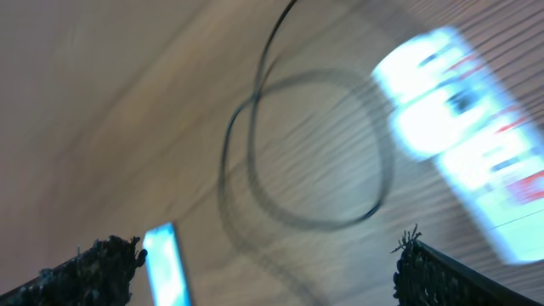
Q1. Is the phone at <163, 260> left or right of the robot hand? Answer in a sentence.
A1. With the gripper as reference, the phone at <163, 260> sits to the left.

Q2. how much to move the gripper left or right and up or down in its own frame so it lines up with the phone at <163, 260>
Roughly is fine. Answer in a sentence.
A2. Aligning the claw with the phone at <163, 260> in gripper coordinates takes 17 centimetres left and 27 centimetres down.

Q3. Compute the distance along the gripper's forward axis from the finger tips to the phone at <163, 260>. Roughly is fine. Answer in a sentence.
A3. The forward offset of the phone at <163, 260> from the gripper's fingertips along the gripper's axis is 25 centimetres.

